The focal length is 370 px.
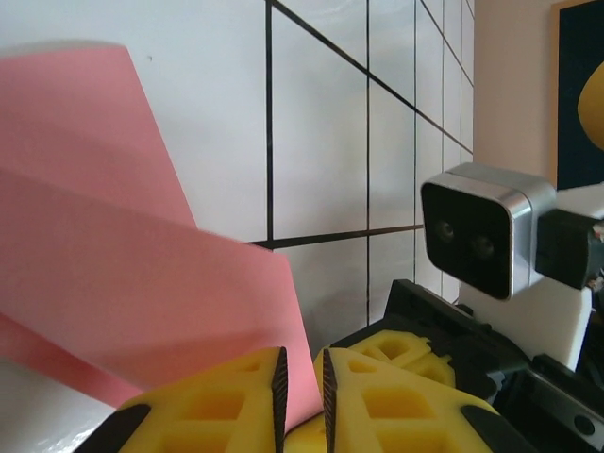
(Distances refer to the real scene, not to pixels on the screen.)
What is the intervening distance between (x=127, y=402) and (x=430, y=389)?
5.5 centimetres

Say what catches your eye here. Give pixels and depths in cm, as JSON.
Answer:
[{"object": "paper", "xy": [123, 284], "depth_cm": 9.7}]

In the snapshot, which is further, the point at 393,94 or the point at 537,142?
the point at 537,142

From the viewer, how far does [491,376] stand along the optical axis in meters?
0.128

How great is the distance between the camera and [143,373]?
0.099 metres

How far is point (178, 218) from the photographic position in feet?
0.377

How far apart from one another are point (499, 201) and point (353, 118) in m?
0.117

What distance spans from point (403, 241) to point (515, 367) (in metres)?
0.169

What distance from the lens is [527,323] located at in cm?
14.6

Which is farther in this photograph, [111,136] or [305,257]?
[305,257]

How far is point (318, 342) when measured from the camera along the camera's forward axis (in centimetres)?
18.8

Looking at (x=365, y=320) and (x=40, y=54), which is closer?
(x=40, y=54)

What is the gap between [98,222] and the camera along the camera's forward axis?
0.309 ft

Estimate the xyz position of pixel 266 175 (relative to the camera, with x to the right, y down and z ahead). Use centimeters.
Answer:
(-1.4, -2.2, 15.1)

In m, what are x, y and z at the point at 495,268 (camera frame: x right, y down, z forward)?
(0.069, 0.014, 0.131)

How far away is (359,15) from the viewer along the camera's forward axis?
22.1cm

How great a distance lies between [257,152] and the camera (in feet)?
0.479

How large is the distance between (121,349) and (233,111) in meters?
0.086
